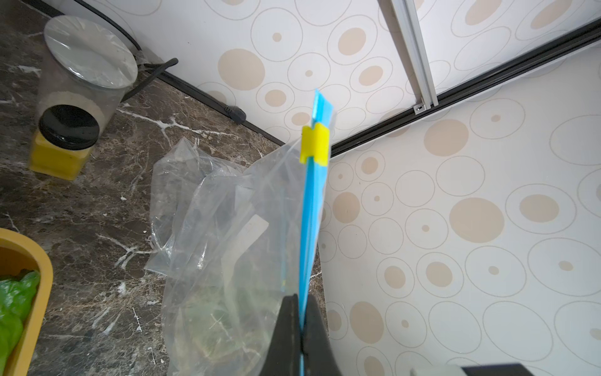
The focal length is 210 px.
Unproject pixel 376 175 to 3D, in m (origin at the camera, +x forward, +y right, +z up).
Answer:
(0.708, 0.265, 0.036)

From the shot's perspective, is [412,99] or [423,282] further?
[412,99]

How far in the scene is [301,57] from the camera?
471 millimetres

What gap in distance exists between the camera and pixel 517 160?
1.648 ft

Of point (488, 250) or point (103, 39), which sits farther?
point (488, 250)

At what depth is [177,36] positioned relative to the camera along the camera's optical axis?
405 mm

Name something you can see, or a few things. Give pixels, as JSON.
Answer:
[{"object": "clear plastic zipper bag", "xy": [227, 247]}, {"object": "yellow slider", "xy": [314, 145]}]

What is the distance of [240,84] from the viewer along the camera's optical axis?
520 mm

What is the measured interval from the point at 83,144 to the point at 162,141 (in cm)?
17.5

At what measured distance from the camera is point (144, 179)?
0.353 meters

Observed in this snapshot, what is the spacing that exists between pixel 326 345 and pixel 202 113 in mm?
516

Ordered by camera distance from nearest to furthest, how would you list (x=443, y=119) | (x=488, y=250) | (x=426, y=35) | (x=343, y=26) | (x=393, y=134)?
1. (x=343, y=26)
2. (x=426, y=35)
3. (x=488, y=250)
4. (x=443, y=119)
5. (x=393, y=134)

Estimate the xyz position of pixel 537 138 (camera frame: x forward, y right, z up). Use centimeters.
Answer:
(48.8, 56.0, 10.6)

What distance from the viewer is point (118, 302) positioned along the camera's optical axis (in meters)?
0.288

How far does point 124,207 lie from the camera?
32.1 centimetres

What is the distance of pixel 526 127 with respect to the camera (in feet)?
1.653

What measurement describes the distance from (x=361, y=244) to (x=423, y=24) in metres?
0.556

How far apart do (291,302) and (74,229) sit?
0.344 m
